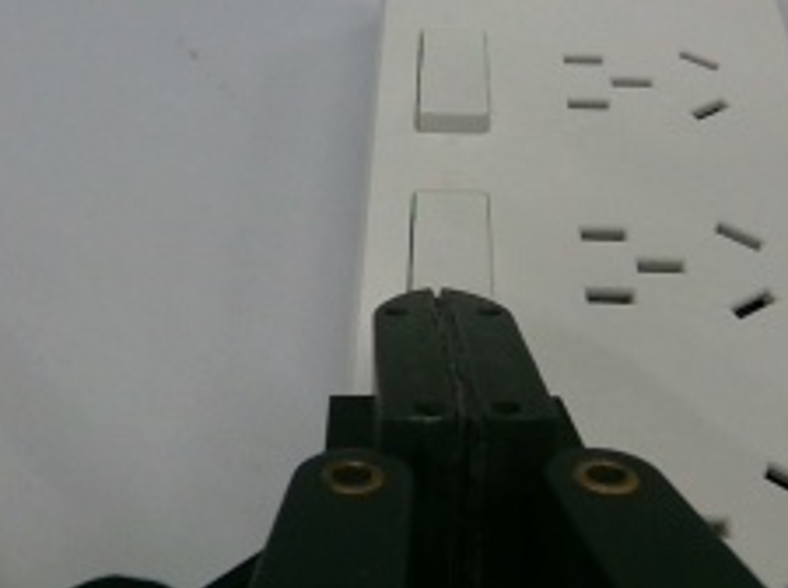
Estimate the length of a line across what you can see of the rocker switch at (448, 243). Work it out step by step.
Real size ≈ 1.4 cm
Edge pixels: (411, 243), (492, 243)
Apparent size = 492 − 411 = 81 px
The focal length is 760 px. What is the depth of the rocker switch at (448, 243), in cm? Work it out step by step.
Distance from the camera = focal length × real size / apparent size = 760 × 1.4 / 81 = 13.1 cm
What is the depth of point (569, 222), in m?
0.133
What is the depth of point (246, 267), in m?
0.161
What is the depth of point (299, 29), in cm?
20.0
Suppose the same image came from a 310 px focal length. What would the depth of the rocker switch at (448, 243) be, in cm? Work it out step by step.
Distance from the camera = focal length × real size / apparent size = 310 × 1.4 / 81 = 5.4 cm
